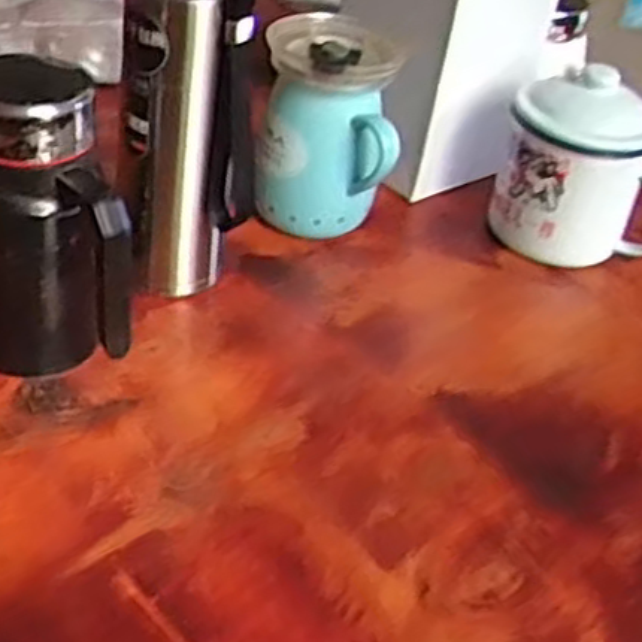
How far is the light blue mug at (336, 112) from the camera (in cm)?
66.8
